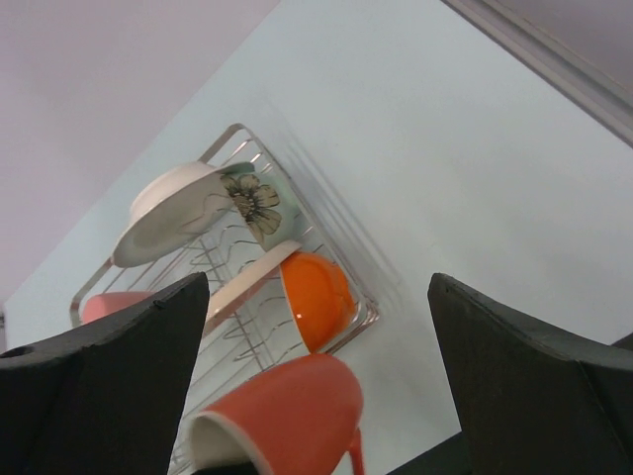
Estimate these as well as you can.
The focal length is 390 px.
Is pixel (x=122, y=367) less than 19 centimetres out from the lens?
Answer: yep
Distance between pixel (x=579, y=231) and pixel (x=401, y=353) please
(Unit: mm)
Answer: 223 millimetres
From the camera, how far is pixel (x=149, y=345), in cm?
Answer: 10.0 centimetres
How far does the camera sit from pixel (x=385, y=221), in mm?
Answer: 481 millimetres
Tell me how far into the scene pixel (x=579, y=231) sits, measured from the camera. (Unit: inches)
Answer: 14.9 inches
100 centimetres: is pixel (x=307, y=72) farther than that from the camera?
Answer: nope
